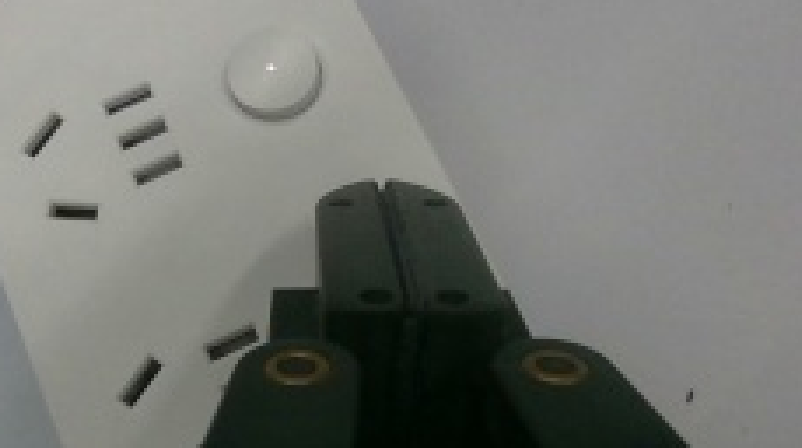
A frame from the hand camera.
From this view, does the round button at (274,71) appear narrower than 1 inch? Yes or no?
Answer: Yes
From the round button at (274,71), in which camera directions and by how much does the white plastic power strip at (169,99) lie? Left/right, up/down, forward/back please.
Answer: 0.7 inches to the left, 0.1 inches down and 0.1 inches forward
